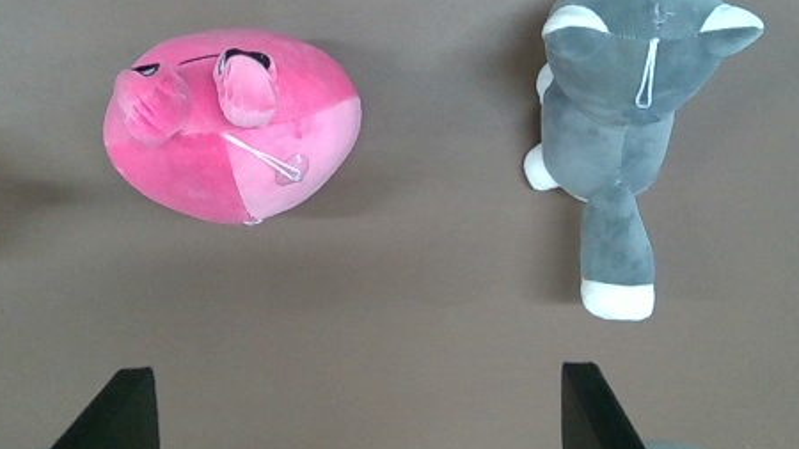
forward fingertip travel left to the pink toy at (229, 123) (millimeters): 282
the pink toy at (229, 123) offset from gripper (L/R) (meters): 0.099 left
